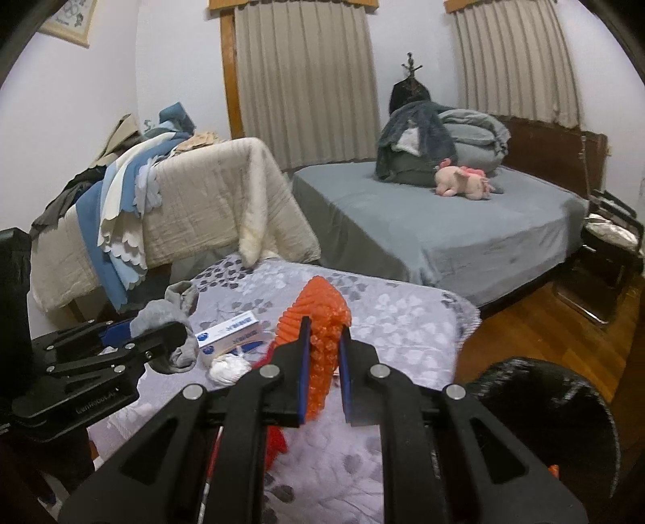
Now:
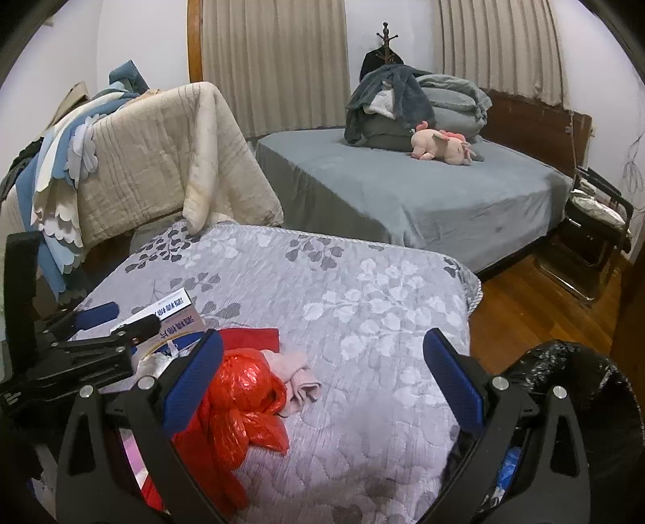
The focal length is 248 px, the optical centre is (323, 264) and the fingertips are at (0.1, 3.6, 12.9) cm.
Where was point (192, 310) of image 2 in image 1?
[258, 326]
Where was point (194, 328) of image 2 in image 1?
[256, 338]
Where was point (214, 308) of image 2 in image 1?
[269, 325]
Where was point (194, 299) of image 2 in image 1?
[258, 318]
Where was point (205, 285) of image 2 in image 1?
[261, 309]
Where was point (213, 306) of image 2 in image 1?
[268, 324]
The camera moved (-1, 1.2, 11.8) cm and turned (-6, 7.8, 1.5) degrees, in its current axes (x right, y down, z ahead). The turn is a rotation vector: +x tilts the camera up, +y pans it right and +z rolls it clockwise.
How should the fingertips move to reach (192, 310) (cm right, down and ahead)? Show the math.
Match in image 1: (258, 326)
Lens distortion: too large to triangulate
Estimated depth ≈ 21.7 cm
Right of the camera ≈ -12.9 cm
Down from the camera ≈ 4.5 cm
Offset = (right, down, depth) − fingertips = (-12.9, 4.5, 21.7) − (0.1, 3.6, 12.9) = (-13.0, 0.9, 8.8) cm
Is that point where the fingertips would close? no
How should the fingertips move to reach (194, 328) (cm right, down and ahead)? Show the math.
Match in image 1: (256, 338)
Lens distortion: too large to triangulate
Estimated depth ≈ 22.6 cm
Right of the camera ≈ -13.5 cm
Down from the camera ≈ 6.7 cm
Offset = (right, down, depth) − fingertips = (-13.5, 6.7, 22.6) − (0.1, 3.6, 12.9) = (-13.6, 3.1, 9.7) cm
Is that point where the fingertips would close? no
